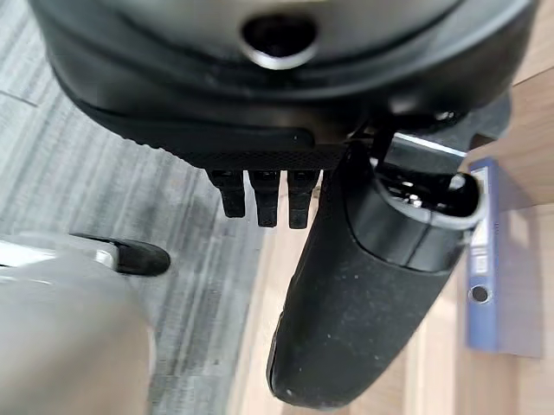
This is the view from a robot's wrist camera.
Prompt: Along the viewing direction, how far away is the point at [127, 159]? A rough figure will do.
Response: Around 58 centimetres

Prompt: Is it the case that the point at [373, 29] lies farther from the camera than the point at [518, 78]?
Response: Nope

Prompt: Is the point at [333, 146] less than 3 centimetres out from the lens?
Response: Nope

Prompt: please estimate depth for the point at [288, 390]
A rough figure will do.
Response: Around 8 centimetres

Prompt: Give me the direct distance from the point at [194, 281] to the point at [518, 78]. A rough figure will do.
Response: Around 66 centimetres

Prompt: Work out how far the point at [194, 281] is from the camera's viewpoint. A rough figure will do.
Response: Around 61 centimetres

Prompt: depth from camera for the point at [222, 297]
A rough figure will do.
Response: Around 64 centimetres

